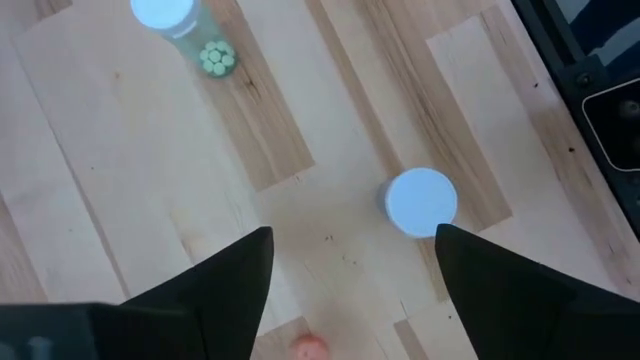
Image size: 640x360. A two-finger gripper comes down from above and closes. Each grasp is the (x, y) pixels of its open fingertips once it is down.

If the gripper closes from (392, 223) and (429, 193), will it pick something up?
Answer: No

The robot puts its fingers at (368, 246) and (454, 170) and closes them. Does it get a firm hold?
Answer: Yes

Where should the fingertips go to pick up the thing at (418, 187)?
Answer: [[399, 253], [405, 149]]

